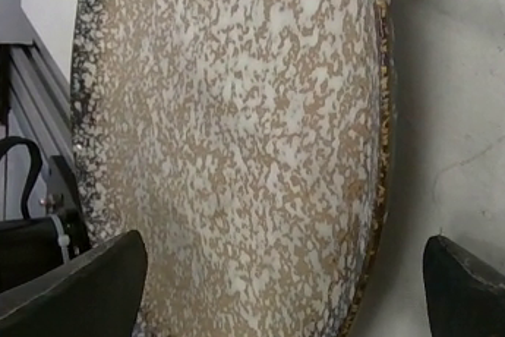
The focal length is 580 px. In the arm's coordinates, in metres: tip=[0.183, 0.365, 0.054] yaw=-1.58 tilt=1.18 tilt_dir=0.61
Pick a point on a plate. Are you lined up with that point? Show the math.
Plate: pixel (230, 85)
Spot straight below the gripper: (354, 242)
Error right in the picture ≈ -0.076 m
Error up in the picture ≈ 0.052 m
Picture right, in the arm's axes = (cos(yaw), sin(yaw)) = (cos(-1.58), sin(-1.58)) = (-0.009, -1.000)
Picture up, in the arm's axes = (-sin(yaw), cos(yaw)) = (1.000, -0.009)
Move = error right · picture right + error up · picture up = -0.076 · (-0.009, -1.000) + 0.052 · (1.000, -0.009) = (0.053, 0.076) m
Goal = tip + move = (0.183, 0.365) + (0.053, 0.076) = (0.236, 0.441) m
Distance to move = √(0.053² + 0.076²) = 0.093 m
Lined up (within 0.02 m)? 0.093 ≥ 0.02, so no
